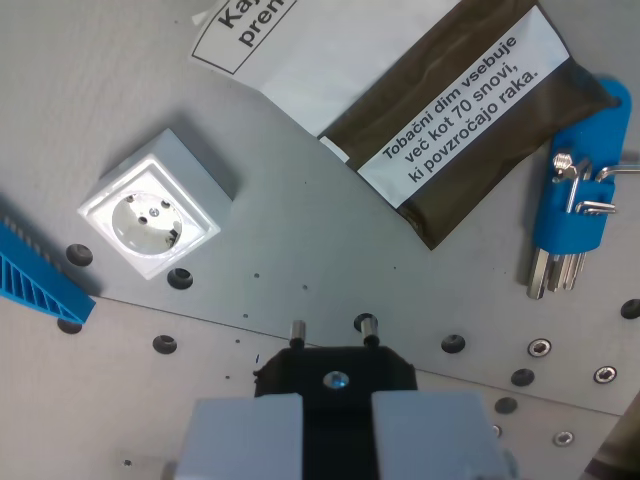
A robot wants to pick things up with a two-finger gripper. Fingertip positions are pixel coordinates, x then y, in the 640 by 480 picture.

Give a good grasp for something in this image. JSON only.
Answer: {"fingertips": [[127, 132], [208, 248]]}

